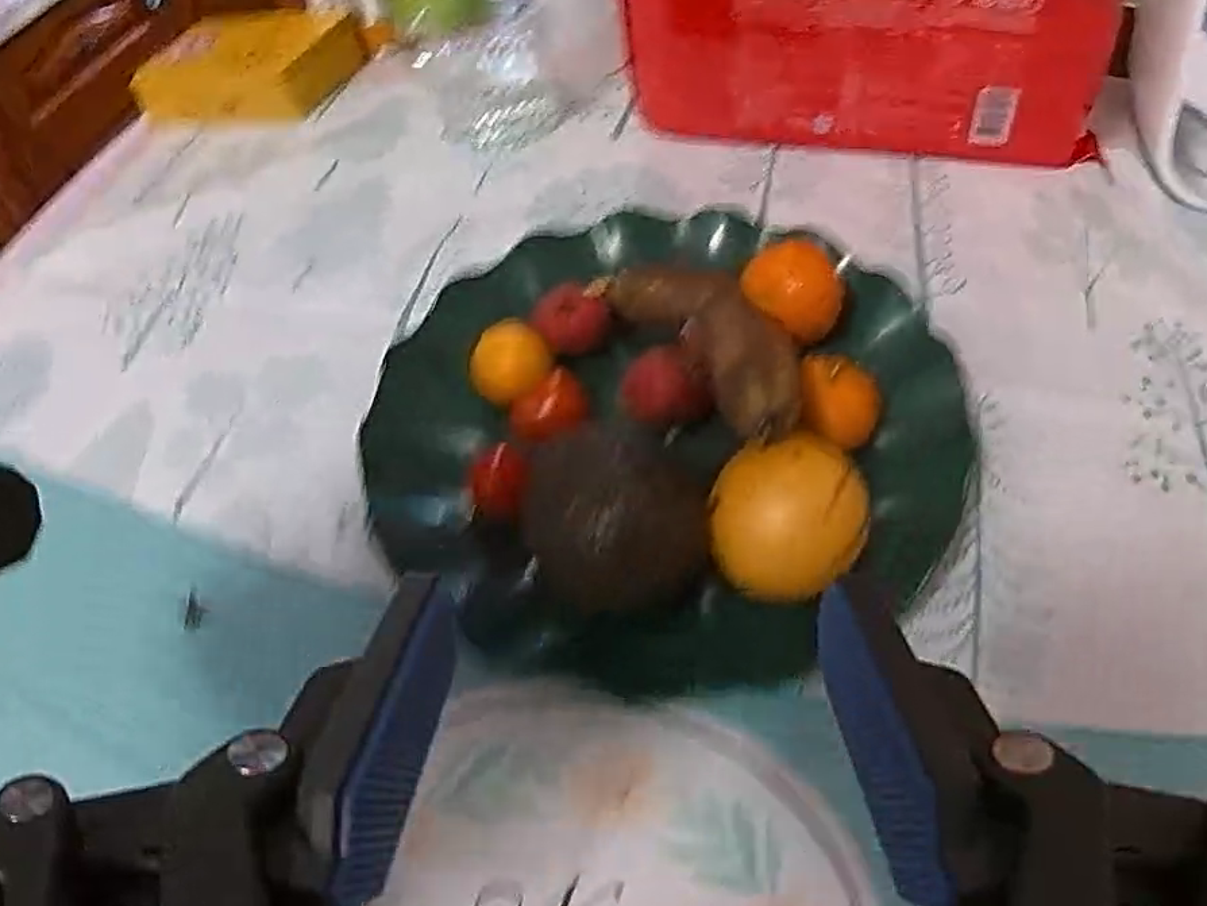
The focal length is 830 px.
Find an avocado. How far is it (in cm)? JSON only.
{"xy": [614, 521], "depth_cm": 25.2}
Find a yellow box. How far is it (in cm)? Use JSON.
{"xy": [277, 65], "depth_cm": 53.2}
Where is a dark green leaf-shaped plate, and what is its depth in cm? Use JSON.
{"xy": [419, 436], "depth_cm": 33.0}
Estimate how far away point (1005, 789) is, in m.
0.07
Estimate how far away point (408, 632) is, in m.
0.10
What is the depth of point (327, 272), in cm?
43.4
